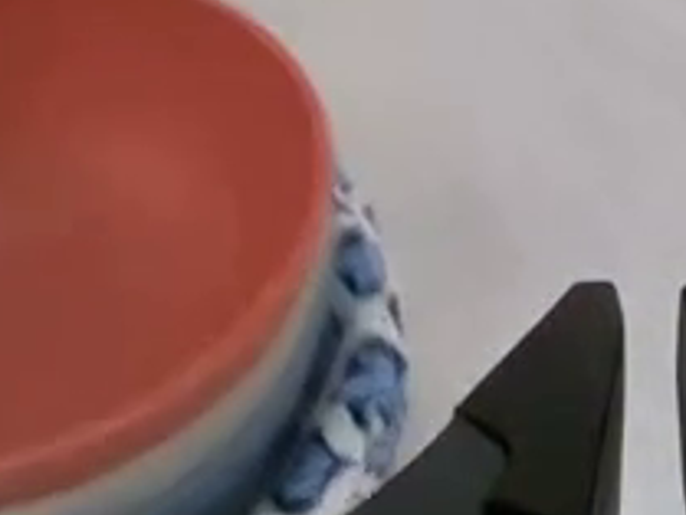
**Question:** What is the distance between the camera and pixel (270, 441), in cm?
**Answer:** 25.9

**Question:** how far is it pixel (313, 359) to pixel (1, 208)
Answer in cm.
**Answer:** 9.5

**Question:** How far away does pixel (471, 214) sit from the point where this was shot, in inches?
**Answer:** 14.7

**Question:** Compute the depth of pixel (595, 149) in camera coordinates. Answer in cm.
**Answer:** 38.7

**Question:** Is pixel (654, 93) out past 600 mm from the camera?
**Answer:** Nope

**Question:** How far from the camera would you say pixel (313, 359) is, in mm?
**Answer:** 263

